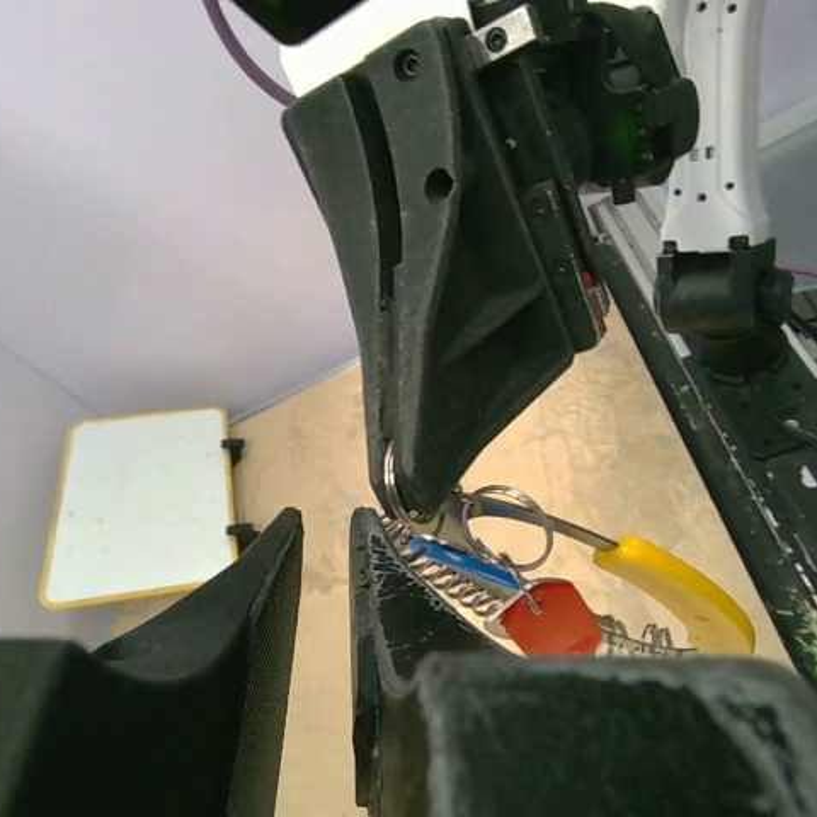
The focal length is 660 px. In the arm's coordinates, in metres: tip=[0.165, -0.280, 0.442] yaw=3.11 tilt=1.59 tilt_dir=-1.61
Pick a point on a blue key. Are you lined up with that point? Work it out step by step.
Blue key: at (462, 564)
Going straight down, the gripper lands: below the picture
Error right in the picture ≈ 0.019 m
Error up in the picture ≈ -0.003 m
Picture right, in the arm's axes = (cos(yaw), sin(yaw)) = (cos(3.11), sin(3.11)) = (-1.000, 0.032)
Picture up, in the arm's axes = (-sin(yaw), cos(yaw)) = (-0.032, -1.000)
Move = error right * picture right + error up * picture up = 0.019 * (-1.000, 0.032) + (-0.003) * (-0.032, -1.000) = (-0.019, 0.004) m
New position = tip + move = (0.165, -0.280) + (-0.019, 0.004) = (0.146, -0.276) m
Length of the move = sqrt((-0.019)^2 + 0.004^2) = 0.019 m
Lined up (within 0.02 m)? 0.019 < 0.02, so yes
